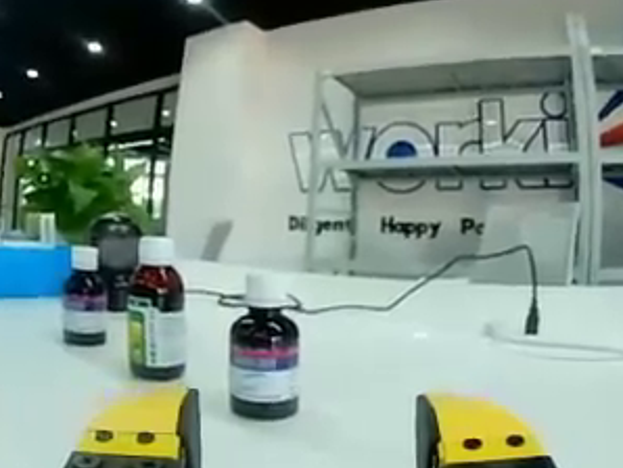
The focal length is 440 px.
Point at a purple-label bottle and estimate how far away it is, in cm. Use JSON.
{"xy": [266, 360], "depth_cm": 26.5}
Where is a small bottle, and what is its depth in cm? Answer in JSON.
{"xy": [84, 297], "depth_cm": 37.9}
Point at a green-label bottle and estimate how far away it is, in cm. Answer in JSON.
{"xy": [155, 310], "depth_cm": 32.0}
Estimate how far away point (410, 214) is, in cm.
283.3
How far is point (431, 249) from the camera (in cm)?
273.7
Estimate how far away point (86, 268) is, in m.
0.386
